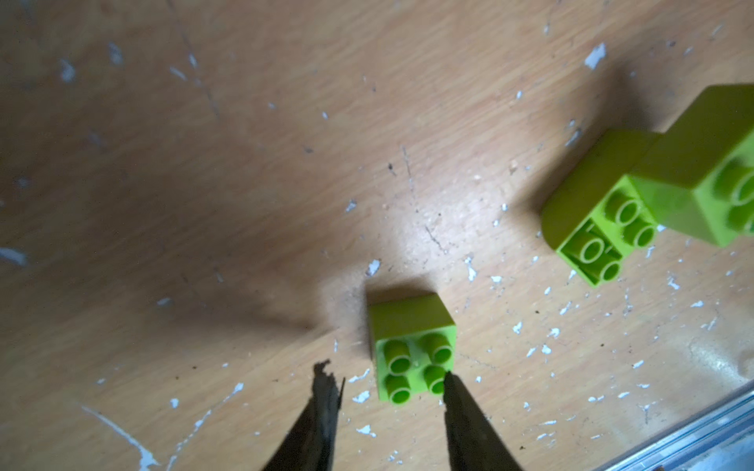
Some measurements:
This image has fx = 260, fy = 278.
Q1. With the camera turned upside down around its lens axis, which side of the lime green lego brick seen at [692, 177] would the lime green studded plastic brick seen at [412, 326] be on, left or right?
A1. right

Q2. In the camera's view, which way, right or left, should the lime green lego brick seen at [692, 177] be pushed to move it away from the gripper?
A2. right

